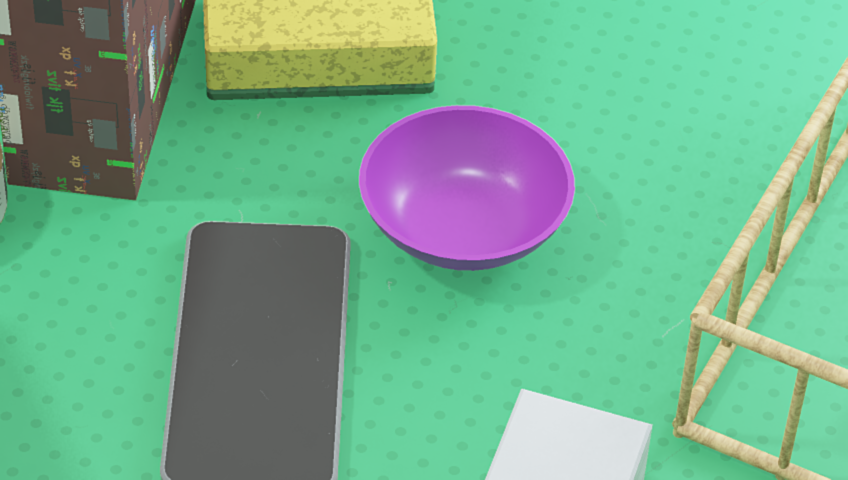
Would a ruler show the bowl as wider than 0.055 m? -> yes
